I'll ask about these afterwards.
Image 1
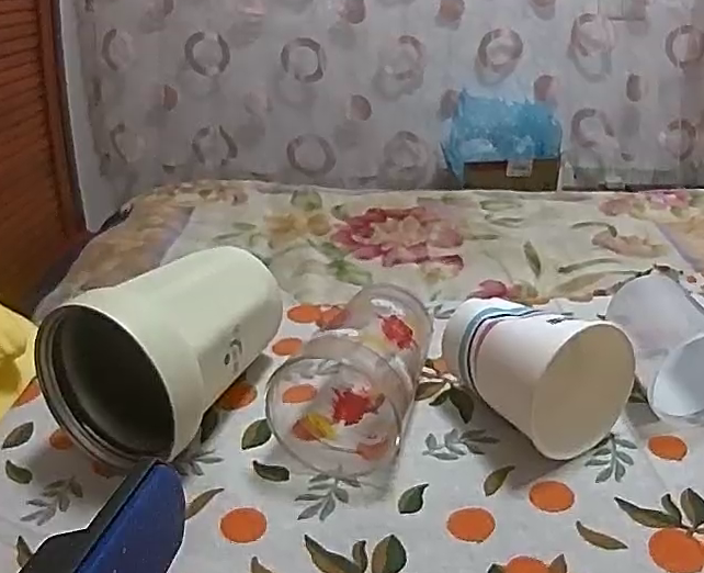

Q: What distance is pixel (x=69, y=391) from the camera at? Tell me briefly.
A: Depth: 333 mm.
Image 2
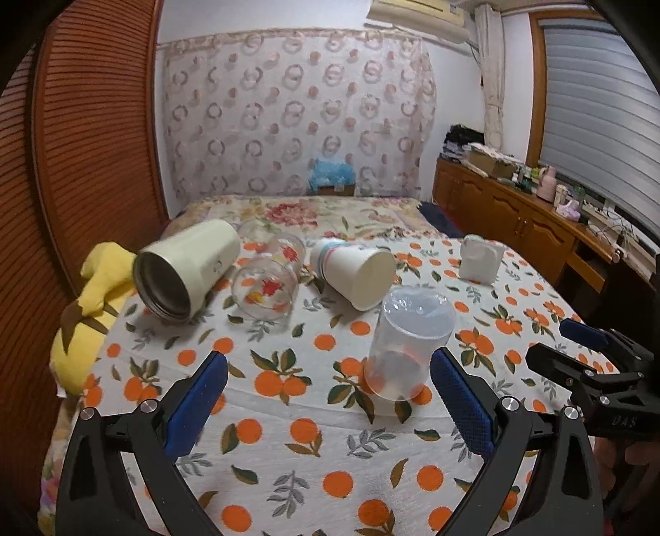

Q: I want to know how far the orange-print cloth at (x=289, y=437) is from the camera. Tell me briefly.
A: Estimated at 163 mm.
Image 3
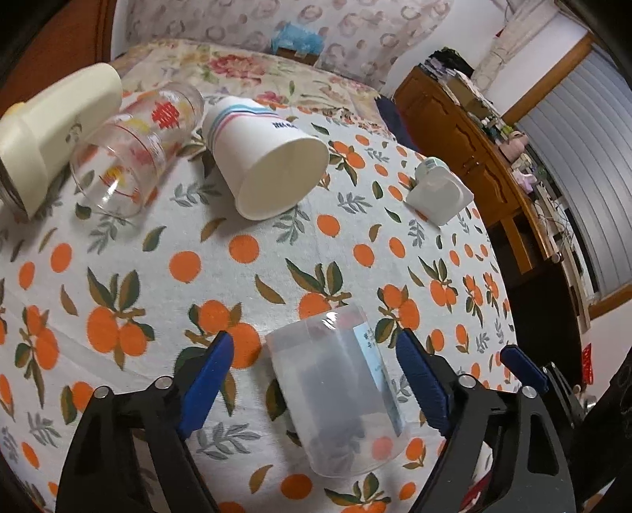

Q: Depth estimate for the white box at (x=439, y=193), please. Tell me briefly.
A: About 237 mm from the camera.
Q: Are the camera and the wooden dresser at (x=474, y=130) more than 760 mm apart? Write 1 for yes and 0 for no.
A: 1
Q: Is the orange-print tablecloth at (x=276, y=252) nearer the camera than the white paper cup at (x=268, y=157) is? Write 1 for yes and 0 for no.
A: 0
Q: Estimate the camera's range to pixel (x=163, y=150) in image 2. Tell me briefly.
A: 1610 mm.
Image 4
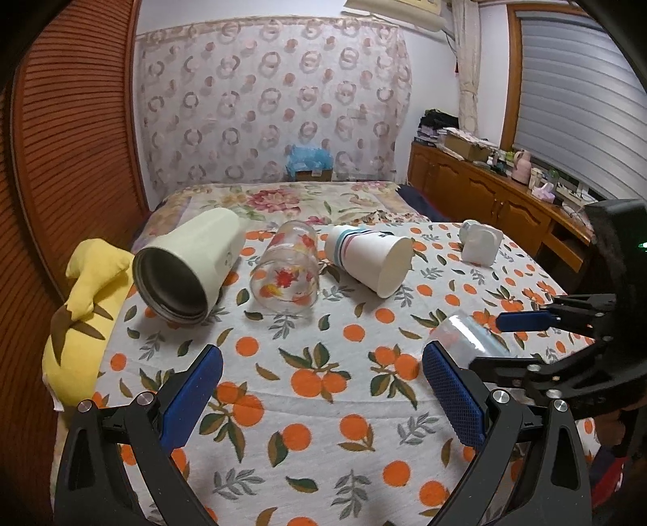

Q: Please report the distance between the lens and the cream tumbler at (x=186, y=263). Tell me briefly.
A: 178 mm, roughly.
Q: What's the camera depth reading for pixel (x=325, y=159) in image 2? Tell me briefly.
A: I'd estimate 1969 mm.
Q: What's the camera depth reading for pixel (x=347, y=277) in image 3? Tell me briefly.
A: The depth is 183 mm.
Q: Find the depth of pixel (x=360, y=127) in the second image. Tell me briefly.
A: 1824 mm.
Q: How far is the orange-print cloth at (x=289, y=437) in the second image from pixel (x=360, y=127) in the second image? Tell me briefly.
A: About 2187 mm apart.
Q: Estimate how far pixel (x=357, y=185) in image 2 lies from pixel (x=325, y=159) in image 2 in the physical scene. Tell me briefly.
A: 364 mm or so.
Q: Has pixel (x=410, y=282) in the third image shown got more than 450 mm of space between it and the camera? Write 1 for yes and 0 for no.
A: 0
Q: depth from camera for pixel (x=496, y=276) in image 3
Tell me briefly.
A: Depth: 303 mm.
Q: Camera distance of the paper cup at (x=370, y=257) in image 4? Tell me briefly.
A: I'd say 243 mm.
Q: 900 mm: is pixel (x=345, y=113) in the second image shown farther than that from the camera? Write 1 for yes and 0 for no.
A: 1
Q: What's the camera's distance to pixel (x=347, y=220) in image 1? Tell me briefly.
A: Depth: 1416 mm.
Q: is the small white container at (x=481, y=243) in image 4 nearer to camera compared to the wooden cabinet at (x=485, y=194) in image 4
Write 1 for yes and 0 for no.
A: 1
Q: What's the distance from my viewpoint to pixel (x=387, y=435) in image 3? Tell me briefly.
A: It's roughly 91 mm from the lens.
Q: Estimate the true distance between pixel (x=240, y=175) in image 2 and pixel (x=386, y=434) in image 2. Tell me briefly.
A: 2176 mm
